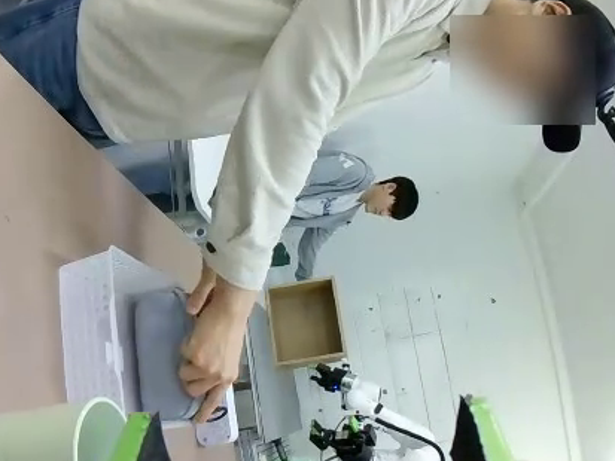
the spot at pixel x=37, y=37 z-depth ... 0.7m
the spot at pixel x=456, y=214 observed depth ... 3.7m
distance from camera to the spot at pixel x=262, y=15 ... 0.7m
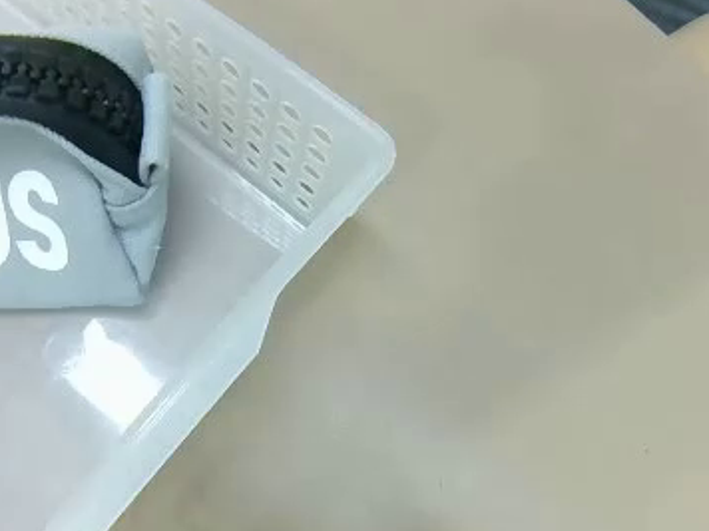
the spot at pixel x=68, y=96 z-depth ... 0.2m
the spot at pixel x=568, y=90 observed depth ... 0.3m
distance from camera to the spot at pixel x=313, y=24 ... 0.3m
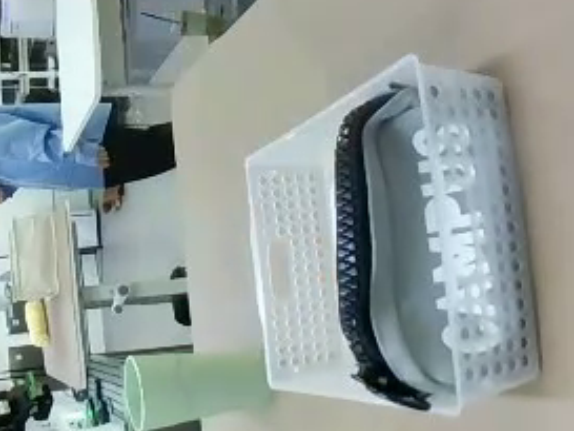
the spot at pixel x=366, y=274 z-depth ... 0.5m
the spot at pixel x=490, y=188 observed depth ... 0.5m
distance from camera to the spot at pixel x=280, y=129 ... 0.8m
